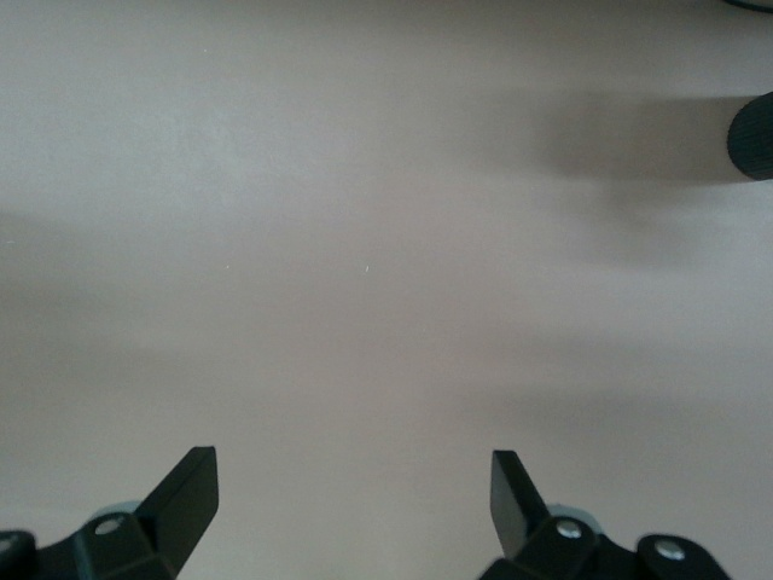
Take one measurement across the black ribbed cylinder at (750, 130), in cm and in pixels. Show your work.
True size ~ 7.9 cm
Endpoints: (750, 103), (750, 175)
Apparent size = 175 - 103 = 72 px
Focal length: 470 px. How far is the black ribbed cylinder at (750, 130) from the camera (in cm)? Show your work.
Depth = focal length * true size / apparent size = 470 * 7.9 / 72 = 51.6 cm
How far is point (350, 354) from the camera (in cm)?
58.7
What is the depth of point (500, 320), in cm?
57.5
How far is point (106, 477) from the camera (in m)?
0.62
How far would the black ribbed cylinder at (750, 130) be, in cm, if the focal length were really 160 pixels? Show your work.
Depth = focal length * true size / apparent size = 160 * 7.9 / 72 = 17.6 cm
